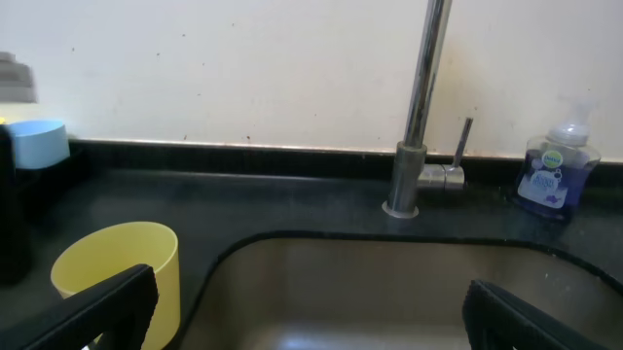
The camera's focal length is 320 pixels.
For the fingertips, which is closer: the faucet near (x=420, y=117) or the soap bottle near (x=553, y=175)?
Answer:
The faucet
